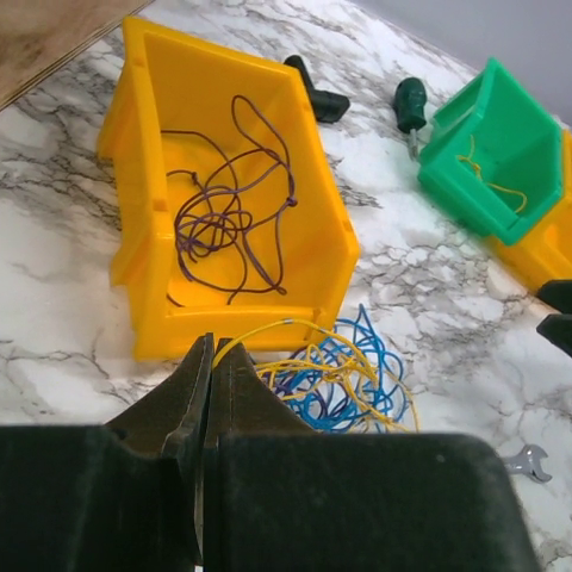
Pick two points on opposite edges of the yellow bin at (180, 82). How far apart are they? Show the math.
Physical size ~ 17.1 cm
Edge pixels: (191, 38), (247, 330)
Size in the image = sqrt((247 - 191)**2 + (330 - 38)**2) = 297 px
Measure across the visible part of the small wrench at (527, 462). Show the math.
Physical size ~ 2.7 cm
Edge pixels: (521, 451), (538, 482)
Size in the image = sqrt((538 - 521)**2 + (482 - 451)**2) = 35 px
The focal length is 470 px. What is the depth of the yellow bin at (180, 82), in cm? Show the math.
Distance = focal length * physical size / size in the image = 470 * 17.1 / 297 = 27.1 cm
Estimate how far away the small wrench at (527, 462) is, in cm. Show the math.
Distance = focal length * physical size / size in the image = 470 * 2.7 / 35 = 36.3 cm
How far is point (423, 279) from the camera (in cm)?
41.3
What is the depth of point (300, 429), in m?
0.078
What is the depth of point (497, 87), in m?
0.514
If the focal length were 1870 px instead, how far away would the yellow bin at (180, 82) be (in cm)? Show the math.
Distance = focal length * physical size / size in the image = 1870 * 17.1 / 297 = 107.7 cm
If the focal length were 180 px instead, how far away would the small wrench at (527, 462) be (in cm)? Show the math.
Distance = focal length * physical size / size in the image = 180 * 2.7 / 35 = 13.9 cm
